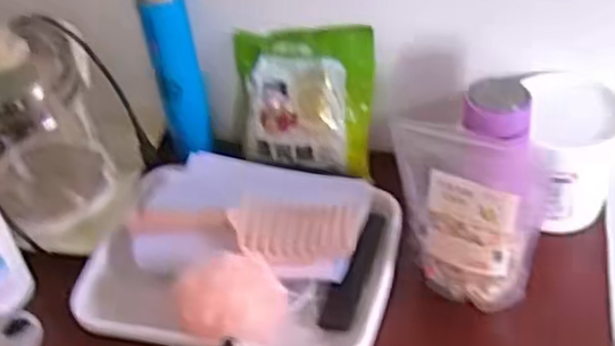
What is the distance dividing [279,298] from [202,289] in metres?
0.077

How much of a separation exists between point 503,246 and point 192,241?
0.304 m

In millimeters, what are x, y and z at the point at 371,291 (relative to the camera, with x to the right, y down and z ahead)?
(63, 118, 792)

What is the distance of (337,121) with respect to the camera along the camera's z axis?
90.2cm

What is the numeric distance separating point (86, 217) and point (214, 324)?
9.69 inches

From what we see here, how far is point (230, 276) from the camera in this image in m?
0.729

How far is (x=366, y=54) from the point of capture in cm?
86.7

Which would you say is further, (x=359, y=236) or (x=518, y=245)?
(x=359, y=236)

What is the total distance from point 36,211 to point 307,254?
347mm

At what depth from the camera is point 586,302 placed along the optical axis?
808mm

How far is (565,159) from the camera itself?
84.0 cm

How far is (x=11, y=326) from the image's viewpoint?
829 mm

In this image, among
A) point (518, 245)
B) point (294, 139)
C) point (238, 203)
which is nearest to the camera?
point (518, 245)

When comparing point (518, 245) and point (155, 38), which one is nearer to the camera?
point (518, 245)

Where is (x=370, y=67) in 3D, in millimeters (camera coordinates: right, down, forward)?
(69, -115, 876)

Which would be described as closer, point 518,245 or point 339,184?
point 518,245

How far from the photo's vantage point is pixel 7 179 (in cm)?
92.9

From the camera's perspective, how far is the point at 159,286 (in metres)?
0.745

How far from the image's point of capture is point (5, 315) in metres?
0.824

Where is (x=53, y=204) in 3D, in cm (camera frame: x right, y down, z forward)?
(-29.2, 3.6, 92.8)

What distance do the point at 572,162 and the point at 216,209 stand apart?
1.237 ft

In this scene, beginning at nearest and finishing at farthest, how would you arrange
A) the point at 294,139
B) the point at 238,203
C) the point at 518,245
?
1. the point at 518,245
2. the point at 238,203
3. the point at 294,139

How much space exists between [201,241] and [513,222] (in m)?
0.306
